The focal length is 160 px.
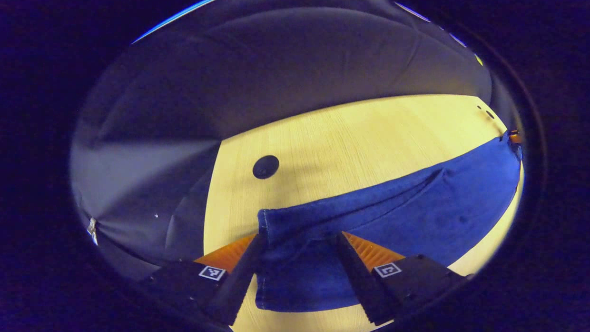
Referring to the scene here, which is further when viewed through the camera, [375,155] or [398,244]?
[375,155]

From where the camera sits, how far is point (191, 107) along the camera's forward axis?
0.208m

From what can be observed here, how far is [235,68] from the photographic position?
16.5 cm

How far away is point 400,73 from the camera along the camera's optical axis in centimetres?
19.8

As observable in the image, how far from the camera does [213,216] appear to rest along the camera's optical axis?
246 millimetres

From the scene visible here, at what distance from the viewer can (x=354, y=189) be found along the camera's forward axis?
211mm

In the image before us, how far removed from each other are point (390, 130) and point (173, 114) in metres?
0.421

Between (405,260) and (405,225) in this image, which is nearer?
(405,260)

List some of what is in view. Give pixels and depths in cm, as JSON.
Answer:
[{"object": "cuffs", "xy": [277, 223], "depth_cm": 20.2}, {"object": "yellow table", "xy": [324, 136], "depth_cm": 28.1}]

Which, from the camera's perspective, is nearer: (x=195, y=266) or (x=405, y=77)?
(x=195, y=266)

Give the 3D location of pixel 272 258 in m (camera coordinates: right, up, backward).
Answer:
(-0.031, -0.142, -0.170)

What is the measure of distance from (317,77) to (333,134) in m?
0.124

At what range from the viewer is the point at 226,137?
13.28 inches

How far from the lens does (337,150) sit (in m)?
0.258

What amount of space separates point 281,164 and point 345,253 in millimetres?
197

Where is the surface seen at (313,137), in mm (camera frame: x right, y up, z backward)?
(36, 62, -287)

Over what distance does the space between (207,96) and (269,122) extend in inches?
6.05

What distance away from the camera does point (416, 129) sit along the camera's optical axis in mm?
234
